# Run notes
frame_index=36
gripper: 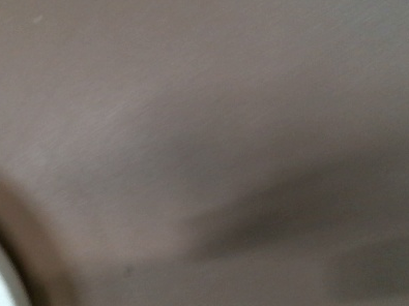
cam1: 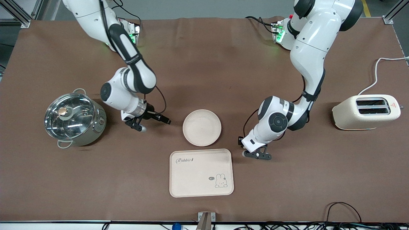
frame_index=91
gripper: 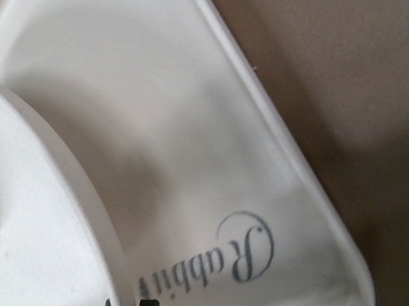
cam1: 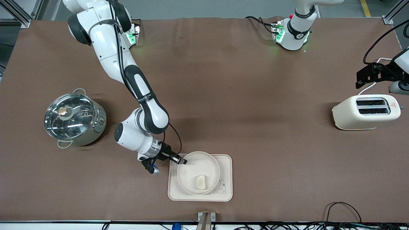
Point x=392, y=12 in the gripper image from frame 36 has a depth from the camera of 5.7 inches.
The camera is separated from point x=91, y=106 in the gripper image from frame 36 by 7.4 inches.
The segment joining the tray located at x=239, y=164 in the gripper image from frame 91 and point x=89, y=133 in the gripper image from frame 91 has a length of 3.3 inches.
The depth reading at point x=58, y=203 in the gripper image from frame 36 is 8.3 inches.
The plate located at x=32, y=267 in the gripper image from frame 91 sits 8.0 inches from the camera.
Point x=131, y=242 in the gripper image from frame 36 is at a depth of 7.9 inches.
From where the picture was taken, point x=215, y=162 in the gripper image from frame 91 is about 6.5 inches away.
